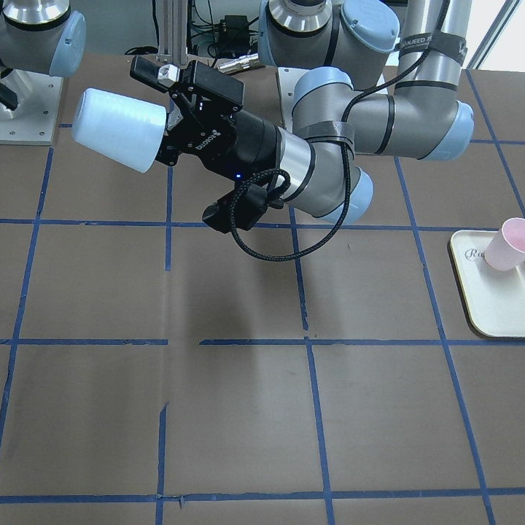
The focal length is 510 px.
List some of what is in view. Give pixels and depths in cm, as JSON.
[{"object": "silver aluminium frame post", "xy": [173, 25], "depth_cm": 110.9}, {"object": "pink plastic cup", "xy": [517, 240], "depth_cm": 93.5}, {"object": "cream plastic tray", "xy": [512, 302], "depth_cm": 91.4}]
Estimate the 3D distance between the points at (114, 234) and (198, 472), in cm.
44.8
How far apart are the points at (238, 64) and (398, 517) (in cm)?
96.7
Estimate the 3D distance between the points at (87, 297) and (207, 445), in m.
0.326
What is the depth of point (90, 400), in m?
0.798
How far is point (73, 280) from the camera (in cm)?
90.3
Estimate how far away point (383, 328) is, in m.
0.880
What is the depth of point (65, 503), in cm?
72.2
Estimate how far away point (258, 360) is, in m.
0.841
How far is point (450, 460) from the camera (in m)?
0.778
